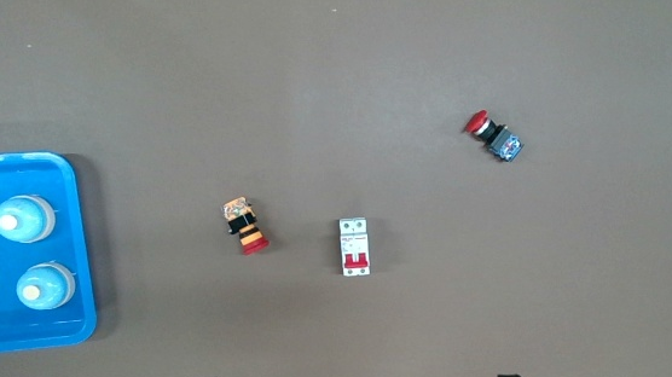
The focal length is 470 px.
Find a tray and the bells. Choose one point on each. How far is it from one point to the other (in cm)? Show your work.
Tray: pixel (74, 271), depth ~ 64.9 cm
Bells: pixel (28, 220), depth ~ 60.3 cm
Gap across the image ~ 7.7 cm
Depth gap = 64.9 - 60.3 = 4.6 cm
Distance = sqrt(gap across the image**2 + depth gap**2) = sqrt(7.7**2 + 4.6**2) = 9.0 cm
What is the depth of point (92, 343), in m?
0.668
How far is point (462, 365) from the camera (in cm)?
72.0
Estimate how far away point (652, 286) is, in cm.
73.2
